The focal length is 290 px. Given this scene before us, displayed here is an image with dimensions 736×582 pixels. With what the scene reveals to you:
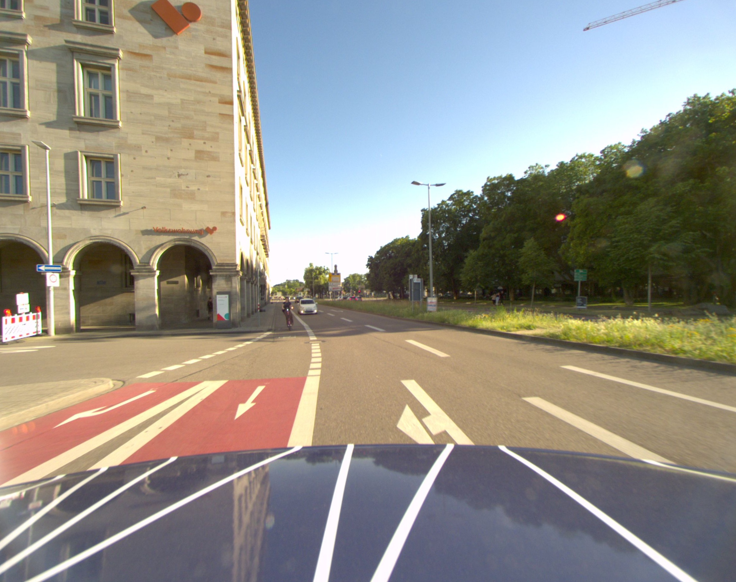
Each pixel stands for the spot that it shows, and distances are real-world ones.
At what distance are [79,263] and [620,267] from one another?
125 ft

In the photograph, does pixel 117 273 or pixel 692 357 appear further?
pixel 117 273

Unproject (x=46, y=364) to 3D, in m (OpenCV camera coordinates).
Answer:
(-9.15, 2.10, 7.77)

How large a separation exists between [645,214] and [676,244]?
9.19ft

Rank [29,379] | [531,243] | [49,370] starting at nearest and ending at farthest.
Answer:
1. [29,379]
2. [49,370]
3. [531,243]

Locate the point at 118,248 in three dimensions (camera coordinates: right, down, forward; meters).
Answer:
(-12.16, -2.06, 13.65)

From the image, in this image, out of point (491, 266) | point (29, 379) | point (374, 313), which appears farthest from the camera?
point (491, 266)

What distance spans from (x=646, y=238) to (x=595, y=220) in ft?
32.7

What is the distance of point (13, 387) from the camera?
18.4 feet

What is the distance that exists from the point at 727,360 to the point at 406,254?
6101 centimetres

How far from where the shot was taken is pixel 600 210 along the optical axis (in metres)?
31.3

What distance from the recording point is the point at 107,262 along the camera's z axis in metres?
16.3

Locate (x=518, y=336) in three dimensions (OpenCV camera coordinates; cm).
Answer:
(516, 157, 1051)

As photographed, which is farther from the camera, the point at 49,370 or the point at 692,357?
the point at 49,370

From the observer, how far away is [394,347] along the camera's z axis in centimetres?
967

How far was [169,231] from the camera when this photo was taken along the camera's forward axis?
14.3m

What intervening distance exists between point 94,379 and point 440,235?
174 ft

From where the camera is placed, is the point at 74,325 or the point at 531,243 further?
the point at 531,243

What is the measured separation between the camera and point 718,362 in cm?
591

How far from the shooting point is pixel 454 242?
5926 centimetres

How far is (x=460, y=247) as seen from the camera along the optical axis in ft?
172

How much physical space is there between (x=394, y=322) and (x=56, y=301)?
55.5 feet

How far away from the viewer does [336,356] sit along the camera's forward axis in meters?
8.38
